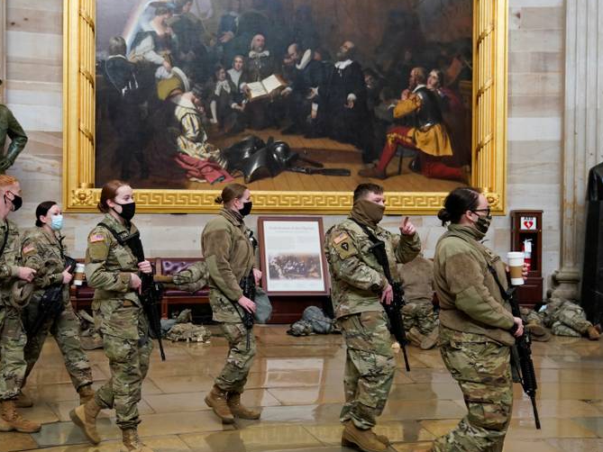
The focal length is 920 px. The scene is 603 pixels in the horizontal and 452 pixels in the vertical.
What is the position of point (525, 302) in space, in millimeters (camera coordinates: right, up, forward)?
(2889, -981, 11909)

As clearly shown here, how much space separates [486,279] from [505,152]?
7.55m

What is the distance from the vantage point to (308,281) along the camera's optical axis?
11523 millimetres

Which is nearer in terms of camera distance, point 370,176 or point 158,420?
point 158,420

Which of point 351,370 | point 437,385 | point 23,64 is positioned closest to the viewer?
point 351,370

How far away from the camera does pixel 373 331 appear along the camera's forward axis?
19.4ft

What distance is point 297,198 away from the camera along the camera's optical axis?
39.3 feet

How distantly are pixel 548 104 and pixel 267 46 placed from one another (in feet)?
12.6

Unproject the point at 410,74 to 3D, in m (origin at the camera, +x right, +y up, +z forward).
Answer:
(1.44, 2.01, 12.27)

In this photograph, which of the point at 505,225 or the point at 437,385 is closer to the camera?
the point at 437,385

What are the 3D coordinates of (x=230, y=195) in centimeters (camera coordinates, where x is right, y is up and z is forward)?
(-53, 22, 683)

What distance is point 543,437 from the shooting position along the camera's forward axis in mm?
6417

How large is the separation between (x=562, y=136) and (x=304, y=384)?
6047mm

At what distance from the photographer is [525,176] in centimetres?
1245

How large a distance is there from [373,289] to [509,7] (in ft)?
25.0

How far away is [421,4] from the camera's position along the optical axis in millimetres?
12320

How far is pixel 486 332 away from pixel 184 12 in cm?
793

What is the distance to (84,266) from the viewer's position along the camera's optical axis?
6324 millimetres

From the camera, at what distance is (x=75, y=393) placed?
7573 mm

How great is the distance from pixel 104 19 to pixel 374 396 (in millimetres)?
7386

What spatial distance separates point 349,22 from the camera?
12.2 metres

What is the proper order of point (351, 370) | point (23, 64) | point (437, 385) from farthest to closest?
point (23, 64) → point (437, 385) → point (351, 370)

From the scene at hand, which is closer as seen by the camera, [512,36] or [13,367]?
[13,367]
